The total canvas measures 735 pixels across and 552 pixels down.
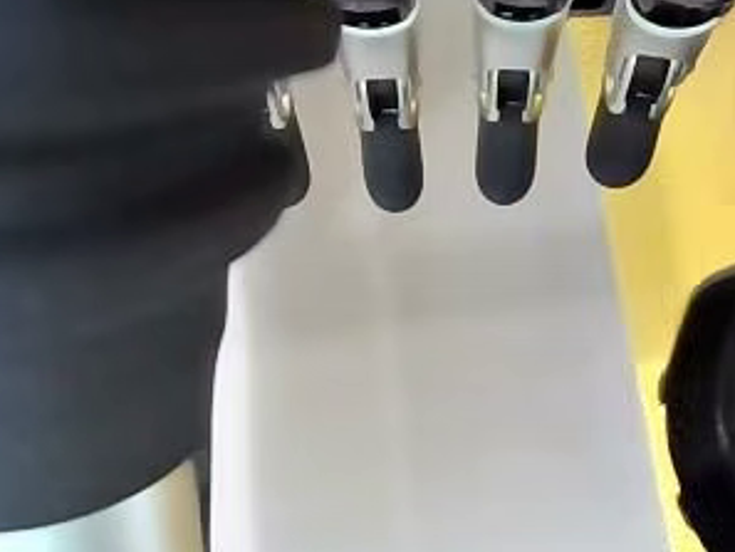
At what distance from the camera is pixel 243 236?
0.071 m

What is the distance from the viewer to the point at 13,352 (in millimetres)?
68

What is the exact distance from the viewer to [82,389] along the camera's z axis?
74 millimetres

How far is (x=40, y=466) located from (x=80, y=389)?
1.1cm

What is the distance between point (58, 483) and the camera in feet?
0.264

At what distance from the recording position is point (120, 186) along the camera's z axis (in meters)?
0.064

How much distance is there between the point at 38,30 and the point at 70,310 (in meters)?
0.023

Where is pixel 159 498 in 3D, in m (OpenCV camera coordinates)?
(-0.023, 0.025, 0.088)

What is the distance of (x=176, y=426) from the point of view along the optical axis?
83 mm

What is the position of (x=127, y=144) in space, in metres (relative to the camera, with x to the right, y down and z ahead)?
(-0.018, -0.010, 0.063)

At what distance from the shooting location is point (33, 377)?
0.071 m

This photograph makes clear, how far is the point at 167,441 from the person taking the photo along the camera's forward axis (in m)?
0.084

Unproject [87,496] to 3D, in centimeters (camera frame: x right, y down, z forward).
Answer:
(-2.8, 2.3, 8.3)

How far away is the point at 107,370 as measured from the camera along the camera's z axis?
2.89 inches
